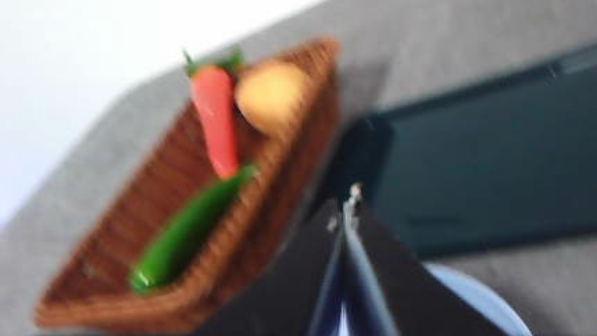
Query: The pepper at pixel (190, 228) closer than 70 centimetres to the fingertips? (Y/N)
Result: Y
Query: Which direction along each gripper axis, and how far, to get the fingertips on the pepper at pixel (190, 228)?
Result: 12.3 centimetres to the left / 20.8 centimetres down / 32.4 centimetres forward
